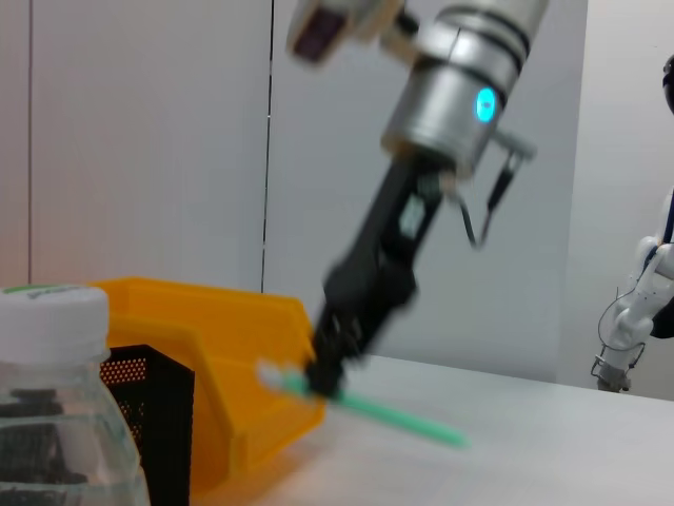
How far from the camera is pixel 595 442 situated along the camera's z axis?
0.580 m

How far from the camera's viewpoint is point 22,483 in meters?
0.164

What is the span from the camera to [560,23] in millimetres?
762

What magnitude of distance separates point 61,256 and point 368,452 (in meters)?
0.311

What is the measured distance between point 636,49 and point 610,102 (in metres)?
0.200

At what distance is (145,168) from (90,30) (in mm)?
141

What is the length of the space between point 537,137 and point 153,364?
1.861 feet

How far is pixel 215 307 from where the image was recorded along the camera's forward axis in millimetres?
552

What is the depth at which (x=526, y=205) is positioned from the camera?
31.06 inches

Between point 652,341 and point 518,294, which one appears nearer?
point 518,294

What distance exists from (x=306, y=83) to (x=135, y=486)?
0.737 meters

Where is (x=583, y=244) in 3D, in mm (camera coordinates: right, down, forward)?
(926, -44, 2356)

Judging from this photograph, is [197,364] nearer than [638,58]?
Yes

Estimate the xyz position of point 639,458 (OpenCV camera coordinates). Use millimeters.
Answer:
(263, 172, 550)

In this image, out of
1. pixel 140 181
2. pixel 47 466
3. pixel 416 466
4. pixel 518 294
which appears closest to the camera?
pixel 47 466

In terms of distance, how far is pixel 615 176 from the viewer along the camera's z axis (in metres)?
2.313

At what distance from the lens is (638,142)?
2286 mm

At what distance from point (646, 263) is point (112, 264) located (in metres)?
1.681

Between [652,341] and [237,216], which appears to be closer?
[237,216]

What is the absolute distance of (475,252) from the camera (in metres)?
0.811

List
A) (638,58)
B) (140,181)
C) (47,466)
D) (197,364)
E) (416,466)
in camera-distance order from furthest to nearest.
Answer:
(638,58) > (140,181) > (416,466) > (197,364) > (47,466)

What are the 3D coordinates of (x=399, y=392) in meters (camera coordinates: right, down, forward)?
(0.075, 0.148, 0.695)

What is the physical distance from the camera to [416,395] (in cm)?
68.5
